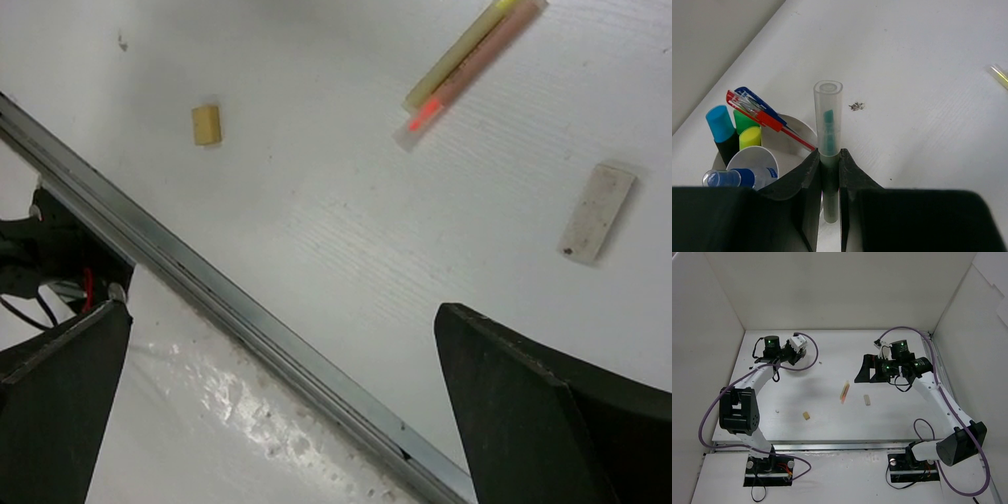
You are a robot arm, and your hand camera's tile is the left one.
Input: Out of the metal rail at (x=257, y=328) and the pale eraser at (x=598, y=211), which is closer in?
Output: Looks like the pale eraser.
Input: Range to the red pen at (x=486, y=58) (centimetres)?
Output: I'd say 31.6 centimetres.
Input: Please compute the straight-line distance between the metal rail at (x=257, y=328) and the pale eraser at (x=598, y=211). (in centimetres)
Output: Straight line: 29.3 centimetres.
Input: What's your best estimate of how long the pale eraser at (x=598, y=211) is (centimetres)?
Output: around 5.5 centimetres
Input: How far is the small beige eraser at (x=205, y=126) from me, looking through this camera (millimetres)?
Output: The small beige eraser at (x=205, y=126) sits about 453 millimetres away.
